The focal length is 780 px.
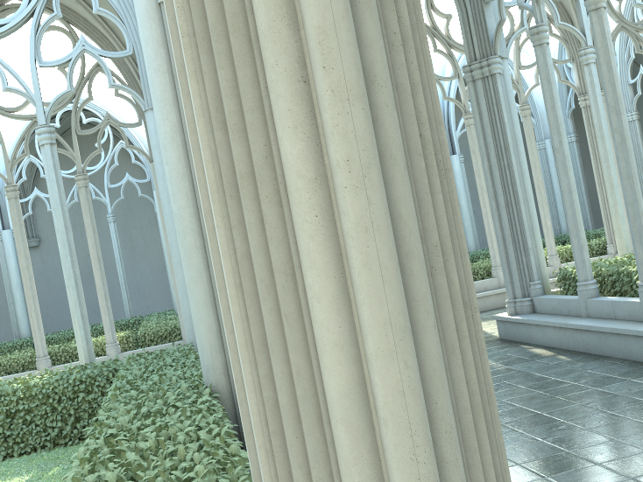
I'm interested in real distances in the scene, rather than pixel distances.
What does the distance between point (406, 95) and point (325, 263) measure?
0.54 meters

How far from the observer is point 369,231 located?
6.24ft

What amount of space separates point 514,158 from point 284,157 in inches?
378

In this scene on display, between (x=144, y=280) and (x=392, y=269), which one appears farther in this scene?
(x=144, y=280)

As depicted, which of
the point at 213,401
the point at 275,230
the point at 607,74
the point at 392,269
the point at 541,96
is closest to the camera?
the point at 392,269

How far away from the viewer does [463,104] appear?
16377 mm

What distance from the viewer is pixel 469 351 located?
217 cm

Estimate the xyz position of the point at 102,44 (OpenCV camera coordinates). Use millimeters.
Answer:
(-4205, -3777, 14859)

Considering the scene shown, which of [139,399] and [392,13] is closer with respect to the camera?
[392,13]

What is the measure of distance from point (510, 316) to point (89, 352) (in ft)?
19.3

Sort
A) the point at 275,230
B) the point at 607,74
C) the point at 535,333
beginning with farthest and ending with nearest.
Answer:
the point at 535,333, the point at 607,74, the point at 275,230

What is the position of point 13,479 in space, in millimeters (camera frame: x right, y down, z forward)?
(-3096, 2405, 7735)

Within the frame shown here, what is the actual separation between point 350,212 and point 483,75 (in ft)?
32.5

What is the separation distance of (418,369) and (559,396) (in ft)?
19.4

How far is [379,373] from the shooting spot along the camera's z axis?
190 cm

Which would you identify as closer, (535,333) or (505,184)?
(535,333)

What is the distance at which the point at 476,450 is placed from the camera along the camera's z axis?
6.98 ft

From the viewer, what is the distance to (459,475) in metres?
2.02

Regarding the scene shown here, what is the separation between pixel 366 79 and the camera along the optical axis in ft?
6.60

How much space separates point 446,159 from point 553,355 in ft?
25.8

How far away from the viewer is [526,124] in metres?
16.5

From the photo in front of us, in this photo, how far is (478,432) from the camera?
216 cm

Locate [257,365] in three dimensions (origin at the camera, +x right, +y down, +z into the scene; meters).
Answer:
(-0.18, 0.34, 2.11)
